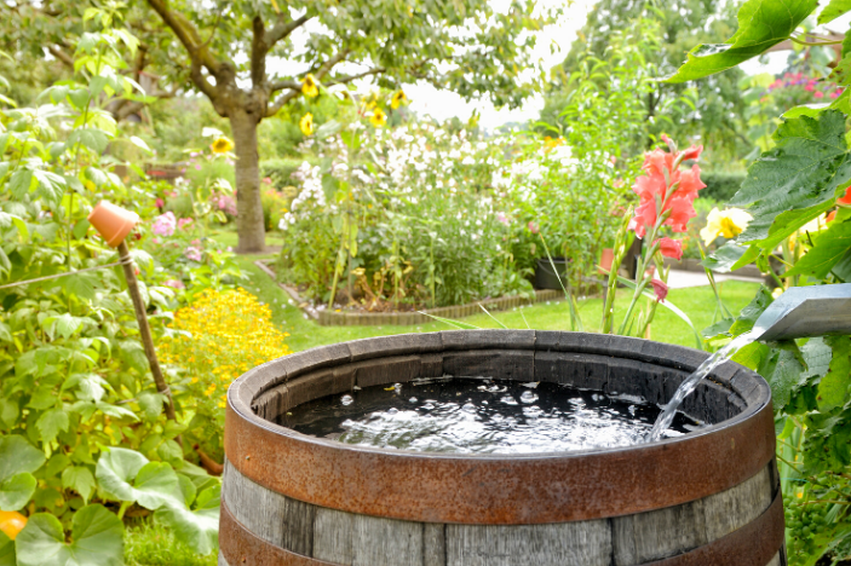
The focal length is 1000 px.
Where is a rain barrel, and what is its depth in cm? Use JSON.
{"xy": [502, 553], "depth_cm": 107.3}
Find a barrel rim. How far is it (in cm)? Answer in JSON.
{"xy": [506, 471], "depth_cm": 105.7}
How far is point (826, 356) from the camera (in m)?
1.339
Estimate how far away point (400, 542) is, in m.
1.086
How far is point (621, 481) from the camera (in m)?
1.073
